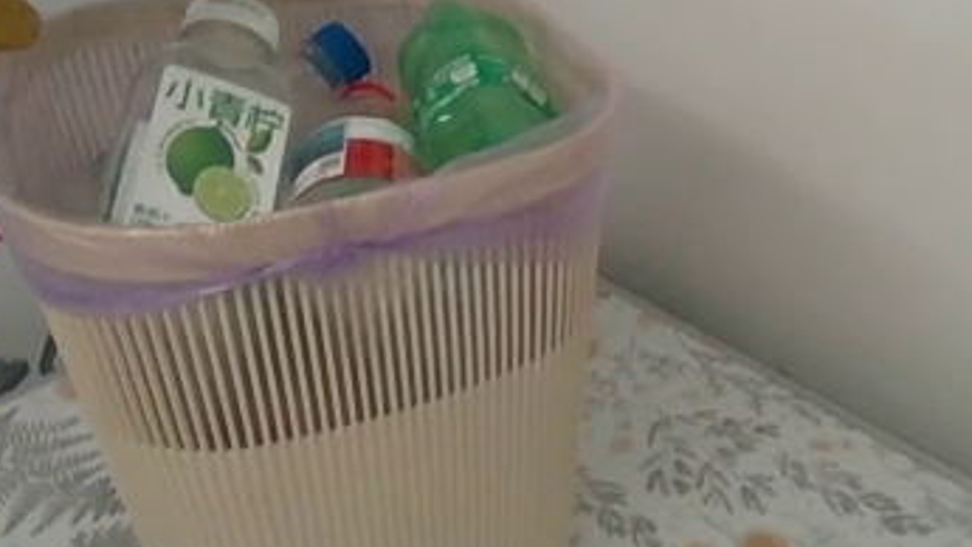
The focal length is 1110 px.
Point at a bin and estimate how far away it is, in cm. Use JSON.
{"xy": [342, 472], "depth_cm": 44.3}
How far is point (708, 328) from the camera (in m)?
0.887
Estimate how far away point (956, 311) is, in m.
0.719
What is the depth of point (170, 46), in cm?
54.2
